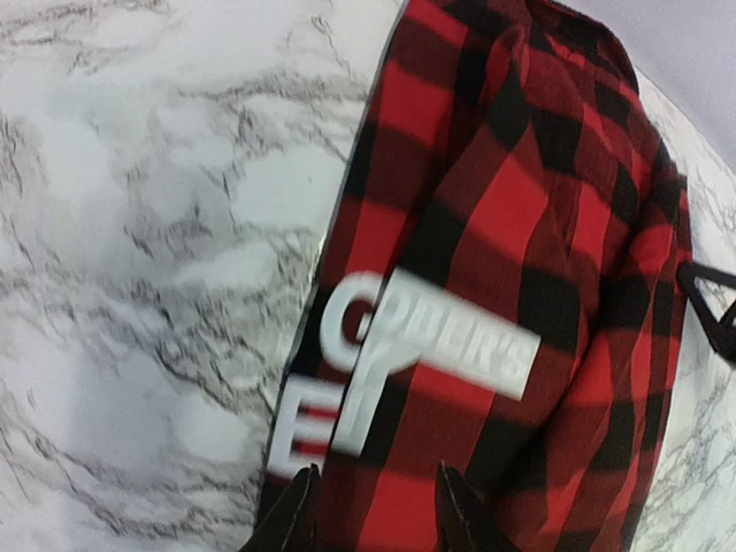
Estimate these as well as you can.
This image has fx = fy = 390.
State how much farther from the camera the point at [498, 176] is than the point at [196, 189]. Measure in mm. No need to be exact. Answer in JSON. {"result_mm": 27}
State how much farther from the camera the point at [659, 324] is than the point at [446, 280]. Measure in mm. No need to be exact. Answer in JSON. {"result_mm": 57}
State how much farther from the camera the point at [613, 441] is than the point at [288, 443]. Measure in mm. No need to be exact. Answer in JSON. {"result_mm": 43}
distance from the point at [196, 189] to the point at [45, 201]? Measure in mm. No need to be exact. Answer in JSON. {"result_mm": 68}
Report the point-to-point distance between the point at [613, 441] and the point at [498, 176]. Measure in mm. No need to be exact. Answer in JSON. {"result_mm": 162}
Please estimate how far the point at [288, 443] lies from the point at [659, 324]. Measure in mm. No need to be exact. Answer in JSON. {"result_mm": 239}
